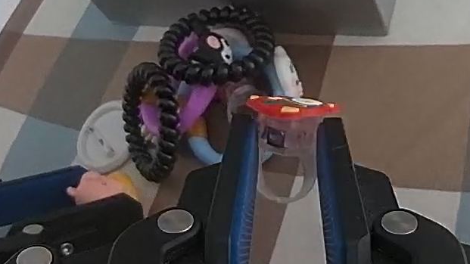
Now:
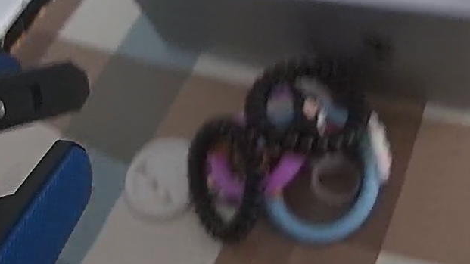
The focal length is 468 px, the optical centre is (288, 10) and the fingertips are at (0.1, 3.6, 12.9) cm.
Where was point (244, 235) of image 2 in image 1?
[169, 171]
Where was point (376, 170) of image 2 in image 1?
[284, 95]
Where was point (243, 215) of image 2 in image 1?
[163, 151]
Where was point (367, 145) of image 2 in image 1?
[273, 73]
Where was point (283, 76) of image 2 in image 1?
[196, 25]
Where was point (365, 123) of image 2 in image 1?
[270, 54]
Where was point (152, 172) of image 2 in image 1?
[98, 131]
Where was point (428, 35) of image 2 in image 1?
out of view
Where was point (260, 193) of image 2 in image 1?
[174, 127]
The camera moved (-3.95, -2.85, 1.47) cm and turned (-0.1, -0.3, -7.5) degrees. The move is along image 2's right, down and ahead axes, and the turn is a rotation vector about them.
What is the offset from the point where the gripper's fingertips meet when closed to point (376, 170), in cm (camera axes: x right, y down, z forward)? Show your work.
In image 1: (284, 95)
Lens distortion: large, but it mostly cancels out here
Without the rotation = (284, 95) rotated by (0.1, 0.3, 7.5) degrees = (275, 93)
Shift in x = 275 - 376 = -101 px
Pixels from centre = 275 - 288 = -13 px
Depth = (focal length * move right - pixels from centre * move ahead) / shift = (468 * (-3.95) - (-13) * 1.47) / (-101) = (-1848.6 - (-19.11)) / (-101) = -1829.49 / (-101) = 18.1 cm
Right of the camera ~ 3.6 cm
Down from the camera ~ 6.5 cm
From the fingertips = (right, down, depth) - fingertips = (3.6, 6.5, 18.1) - (0.1, 3.6, 12.9) = (3.5, 2.9, 5.2) cm
Would the fingertips close on that exact spot? no
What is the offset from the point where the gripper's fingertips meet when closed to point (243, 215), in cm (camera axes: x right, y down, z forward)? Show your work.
In image 1: (163, 151)
Lens distortion: large, but it mostly cancels out here
Without the rotation = (163, 151) rotated by (0.1, 0.3, 7.5) degrees = (148, 133)
Shift in x = 148 - 243 = -95 px
Pixels from centre = 148 - 288 = -140 px
Depth = (focal length * move right - pixels from centre * move ahead) / shift = (468 * (-3.95) - (-140) * 1.47) / (-95) = (-1848.6 - (-205.8)) / (-95) = -1642.8 / (-95) = 17.3 cm
Right of the camera ~ -1.8 cm
Down from the camera ~ 8.2 cm
From the fingertips = (right, down, depth) - fingertips = (-1.8, 8.2, 17.3) - (0.1, 3.6, 12.9) = (-1.9, 4.6, 4.4) cm
Would the fingertips close on that exact spot? no
